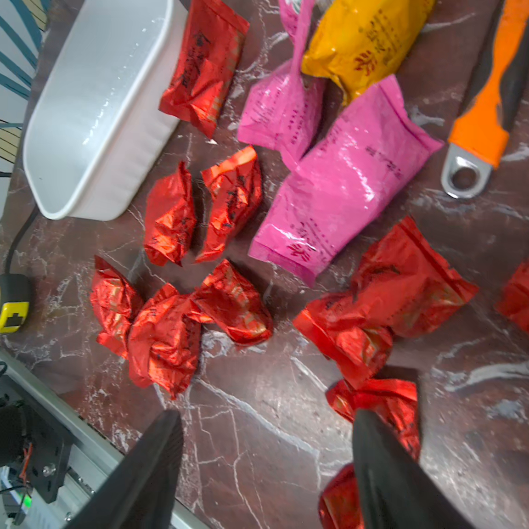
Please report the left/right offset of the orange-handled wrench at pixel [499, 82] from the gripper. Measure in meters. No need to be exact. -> Right by 0.13 m
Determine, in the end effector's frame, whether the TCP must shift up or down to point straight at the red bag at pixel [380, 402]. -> Down
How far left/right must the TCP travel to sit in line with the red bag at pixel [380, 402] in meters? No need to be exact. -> Right by 0.07 m
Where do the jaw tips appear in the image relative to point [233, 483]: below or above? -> Above
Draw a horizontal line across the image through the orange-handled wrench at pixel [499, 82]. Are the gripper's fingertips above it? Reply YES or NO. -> NO
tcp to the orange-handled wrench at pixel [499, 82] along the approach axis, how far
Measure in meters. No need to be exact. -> 0.13 m
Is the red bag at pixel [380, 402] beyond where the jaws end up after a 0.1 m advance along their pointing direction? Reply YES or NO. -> NO
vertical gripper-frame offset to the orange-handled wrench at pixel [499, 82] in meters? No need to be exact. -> Up by 0.09 m
